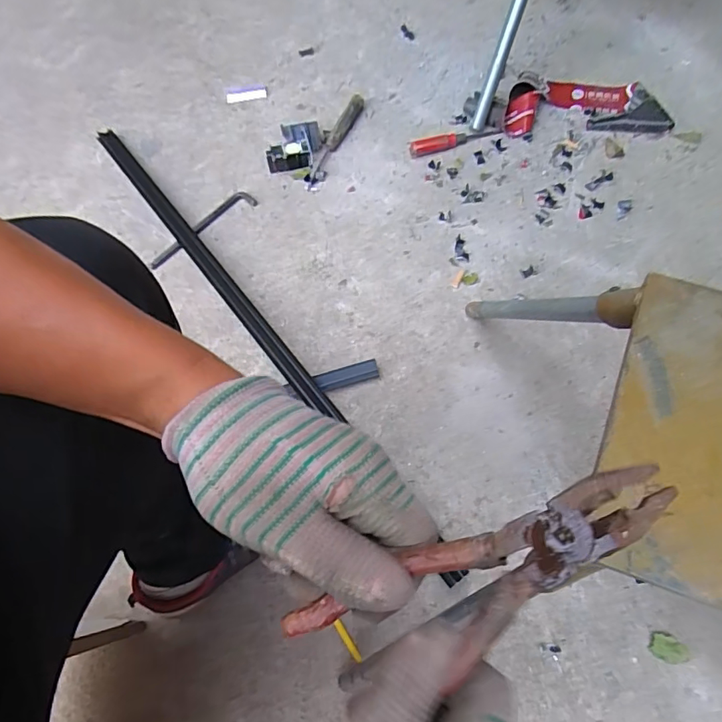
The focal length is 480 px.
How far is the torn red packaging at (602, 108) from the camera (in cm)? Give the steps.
Opposite edges: (503, 118), (668, 113)
Real size ≈ 31.4 cm
Apparent size = √((668 - 503)² + (118 - 113)²) = 165 px
Distance from the camera = focal length × real size / apparent size = 480 × 31.4 / 165 = 91.3 cm
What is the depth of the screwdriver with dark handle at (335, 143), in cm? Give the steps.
Opposite edges: (361, 96), (306, 185)
Real size ≈ 19.8 cm
Apparent size = √((361 - 306)² + (185 - 96)²) = 105 px
Distance from the camera = focal length × real size / apparent size = 480 × 19.8 / 105 = 90.5 cm
